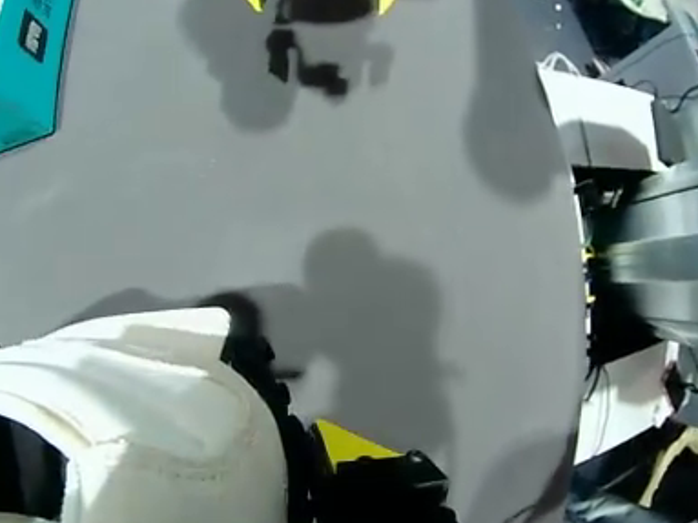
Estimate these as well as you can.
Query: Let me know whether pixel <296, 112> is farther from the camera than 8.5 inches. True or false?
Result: true
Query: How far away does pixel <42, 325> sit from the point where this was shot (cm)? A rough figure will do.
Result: ~33 centimeters
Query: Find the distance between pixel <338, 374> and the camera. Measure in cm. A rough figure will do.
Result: ~37 centimeters
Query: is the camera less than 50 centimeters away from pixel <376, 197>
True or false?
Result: true
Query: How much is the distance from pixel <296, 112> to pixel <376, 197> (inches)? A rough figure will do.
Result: ~5 inches
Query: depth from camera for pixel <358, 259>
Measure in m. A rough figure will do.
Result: ~0.38 meters
